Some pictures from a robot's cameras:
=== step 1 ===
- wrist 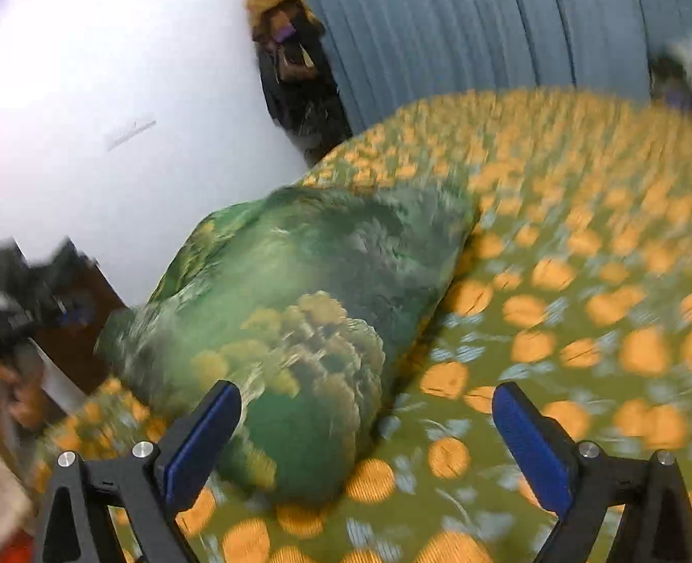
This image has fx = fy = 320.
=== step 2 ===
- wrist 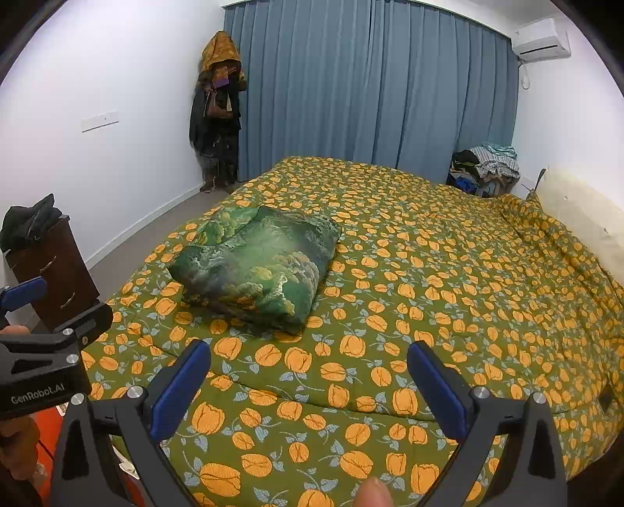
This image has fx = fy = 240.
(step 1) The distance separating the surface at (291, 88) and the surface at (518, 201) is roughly 1.9 m.
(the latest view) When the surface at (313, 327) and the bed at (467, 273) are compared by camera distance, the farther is the bed at (467, 273).
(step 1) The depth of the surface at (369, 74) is 1.9 m.
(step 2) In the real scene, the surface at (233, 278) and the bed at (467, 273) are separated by 0.7 m, point to point.
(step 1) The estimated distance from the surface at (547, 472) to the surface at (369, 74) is 2.5 m.
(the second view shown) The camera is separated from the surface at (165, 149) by 1.6 m.
